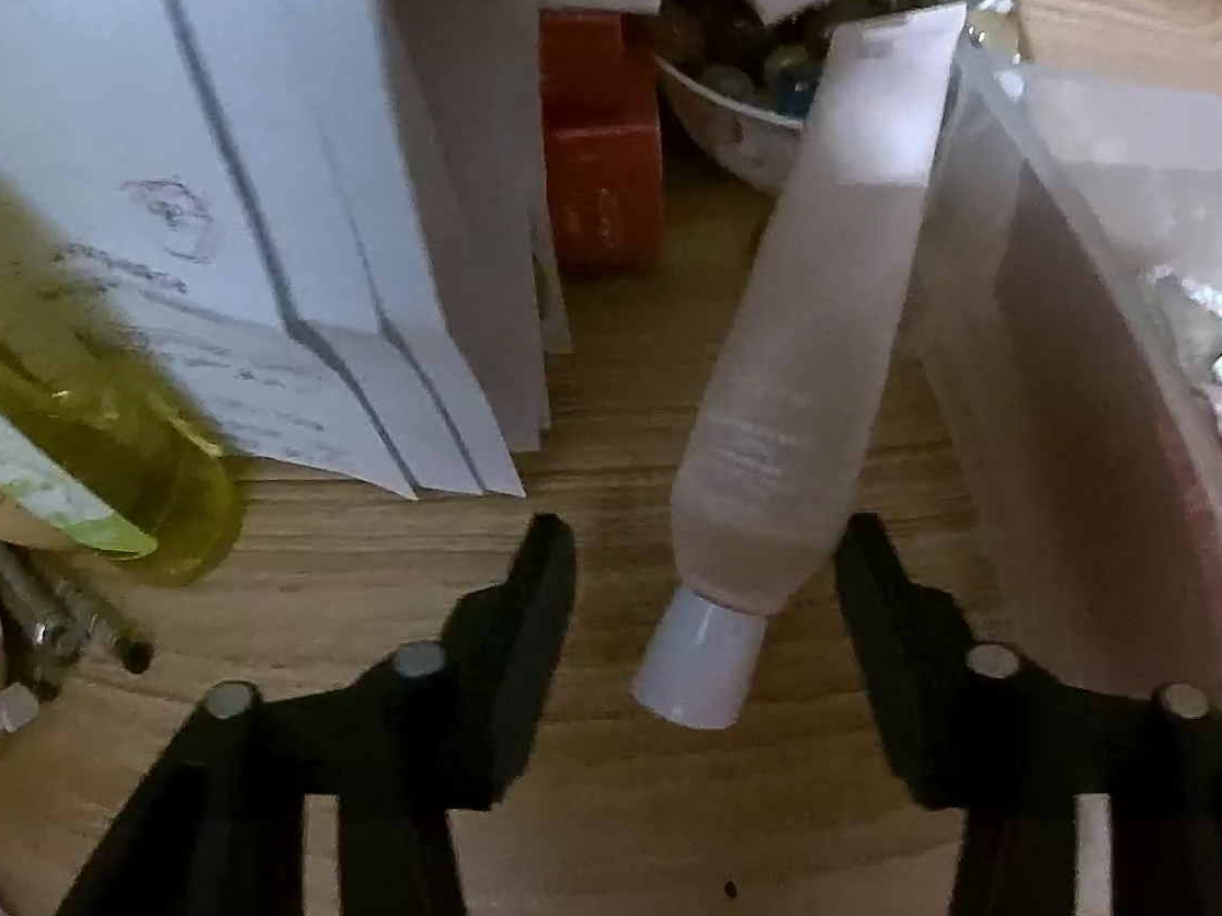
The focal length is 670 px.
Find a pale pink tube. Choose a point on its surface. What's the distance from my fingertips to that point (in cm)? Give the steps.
Where the fingertips would meet: at (705, 536), depth ≈ 13.1 cm
Pale pink tube: at (817, 355), depth ≈ 10.5 cm
Forward = object depth - fingertip depth = 10.5 - 13.1 = -2.6 cm
Right of the fingertips ≈ 1.8 cm
Down from the fingertips ≈ -3.6 cm
Total distance = sqrt(forward^2 + right^2 + down^2) = sqrt((-2.6)^2 + 1.8^2 + (-3.6)^2) = 4.8 cm
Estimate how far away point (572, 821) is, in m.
0.109
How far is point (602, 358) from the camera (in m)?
0.167
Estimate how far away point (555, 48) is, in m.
0.112
